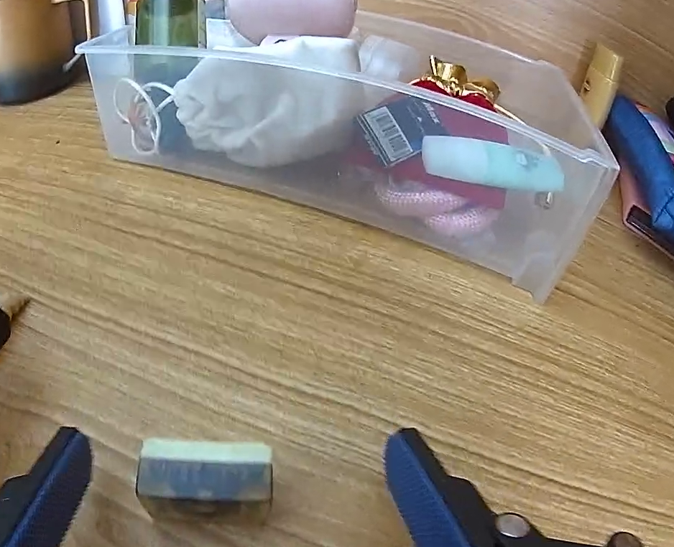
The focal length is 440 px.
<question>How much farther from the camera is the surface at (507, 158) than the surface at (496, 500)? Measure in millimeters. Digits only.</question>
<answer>37</answer>
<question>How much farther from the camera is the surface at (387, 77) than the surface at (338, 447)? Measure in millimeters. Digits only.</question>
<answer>101</answer>
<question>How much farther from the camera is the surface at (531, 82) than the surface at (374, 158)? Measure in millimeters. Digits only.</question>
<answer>84</answer>
